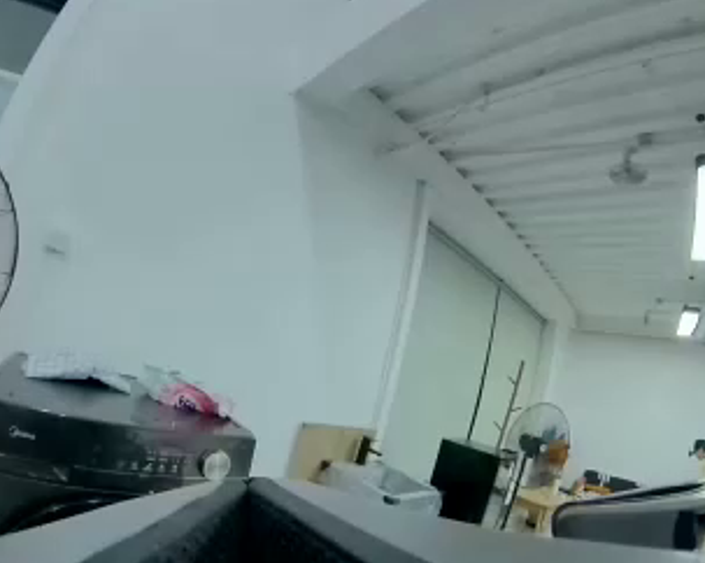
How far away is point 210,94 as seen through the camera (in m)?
1.414

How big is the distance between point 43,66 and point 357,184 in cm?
166.1

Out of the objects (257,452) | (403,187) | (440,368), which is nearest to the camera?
(257,452)

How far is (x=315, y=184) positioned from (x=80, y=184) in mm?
1137

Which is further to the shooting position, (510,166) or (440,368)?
(440,368)

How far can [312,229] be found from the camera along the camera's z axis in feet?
5.925

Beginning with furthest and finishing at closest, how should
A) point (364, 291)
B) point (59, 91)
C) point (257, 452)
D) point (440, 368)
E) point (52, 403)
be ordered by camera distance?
point (440, 368), point (364, 291), point (257, 452), point (59, 91), point (52, 403)

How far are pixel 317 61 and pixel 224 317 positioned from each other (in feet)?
4.457

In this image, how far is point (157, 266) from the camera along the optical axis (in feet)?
4.029

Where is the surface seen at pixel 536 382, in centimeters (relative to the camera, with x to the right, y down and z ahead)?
(258.1, 133.2, 474.0)

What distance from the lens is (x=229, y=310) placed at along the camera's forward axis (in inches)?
57.10

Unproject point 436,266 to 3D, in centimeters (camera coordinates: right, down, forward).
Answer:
(67.3, -12.3, 290.4)

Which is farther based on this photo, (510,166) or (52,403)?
(510,166)

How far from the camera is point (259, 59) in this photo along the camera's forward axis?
1.604 metres

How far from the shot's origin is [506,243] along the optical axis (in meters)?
3.460

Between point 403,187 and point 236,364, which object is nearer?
point 236,364

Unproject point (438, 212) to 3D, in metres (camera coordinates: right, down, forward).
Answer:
(0.681, -0.536, 2.828)

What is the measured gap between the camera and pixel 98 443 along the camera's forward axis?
1.528 feet

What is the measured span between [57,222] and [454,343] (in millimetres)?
2991

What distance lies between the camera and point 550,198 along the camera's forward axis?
107.89 inches

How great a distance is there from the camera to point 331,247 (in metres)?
1.896

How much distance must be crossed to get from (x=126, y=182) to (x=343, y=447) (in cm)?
174.8

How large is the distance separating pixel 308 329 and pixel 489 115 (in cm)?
168.4
